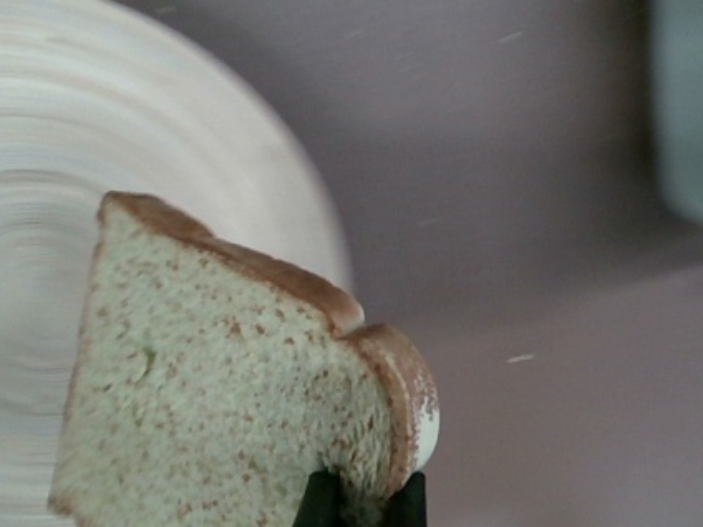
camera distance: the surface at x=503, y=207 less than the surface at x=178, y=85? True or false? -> False.
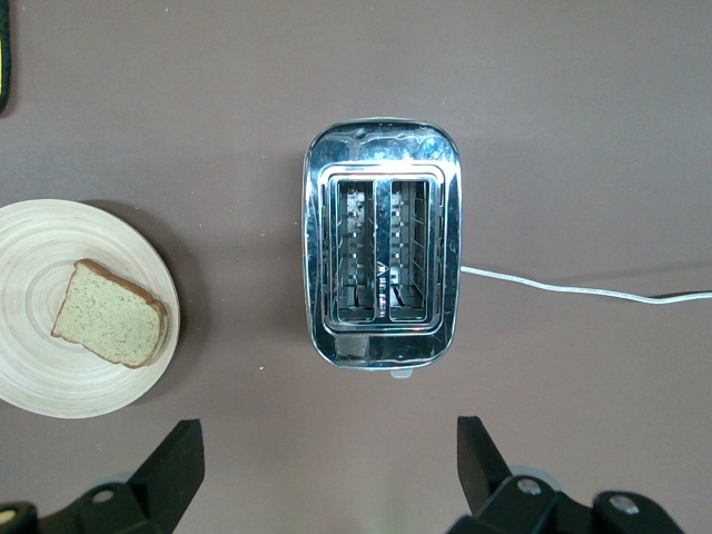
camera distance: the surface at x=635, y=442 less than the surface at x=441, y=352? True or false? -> False.
